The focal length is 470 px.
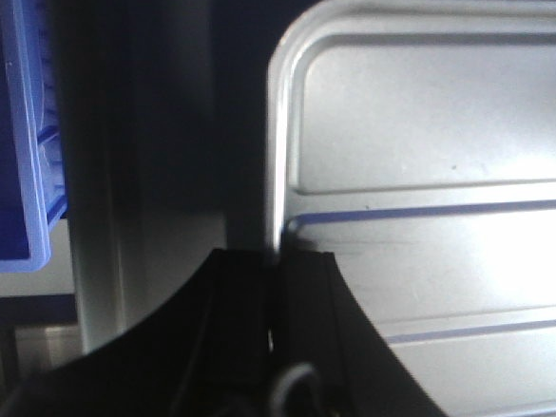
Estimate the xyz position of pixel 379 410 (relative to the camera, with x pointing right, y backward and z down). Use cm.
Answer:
(1.4, -6.7, 2.8)

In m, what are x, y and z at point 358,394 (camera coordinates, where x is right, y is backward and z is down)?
(0.012, -0.071, 0.027)

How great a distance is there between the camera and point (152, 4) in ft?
0.34

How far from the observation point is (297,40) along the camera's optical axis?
4.13 inches

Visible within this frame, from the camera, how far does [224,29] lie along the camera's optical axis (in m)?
0.11

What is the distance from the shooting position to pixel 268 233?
12.0 centimetres

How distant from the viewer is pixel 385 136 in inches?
4.95

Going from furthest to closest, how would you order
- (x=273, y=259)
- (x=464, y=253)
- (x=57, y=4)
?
(x=464, y=253), (x=273, y=259), (x=57, y=4)

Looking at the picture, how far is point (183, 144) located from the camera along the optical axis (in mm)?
118

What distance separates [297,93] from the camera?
0.11m

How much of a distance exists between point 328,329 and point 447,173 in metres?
0.07

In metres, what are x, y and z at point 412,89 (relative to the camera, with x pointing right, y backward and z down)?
(0.035, -0.122, -0.031)

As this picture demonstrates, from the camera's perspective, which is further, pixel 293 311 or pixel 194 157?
pixel 194 157

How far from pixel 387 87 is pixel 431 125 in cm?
1.7

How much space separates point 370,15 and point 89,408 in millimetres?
95

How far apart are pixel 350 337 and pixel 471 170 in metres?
0.07

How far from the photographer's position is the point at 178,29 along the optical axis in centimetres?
10.6

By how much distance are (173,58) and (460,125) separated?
0.254 feet

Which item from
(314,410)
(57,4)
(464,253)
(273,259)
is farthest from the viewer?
(464,253)

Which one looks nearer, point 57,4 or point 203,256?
point 57,4

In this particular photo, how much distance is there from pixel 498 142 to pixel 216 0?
0.09 m

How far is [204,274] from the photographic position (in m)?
0.10
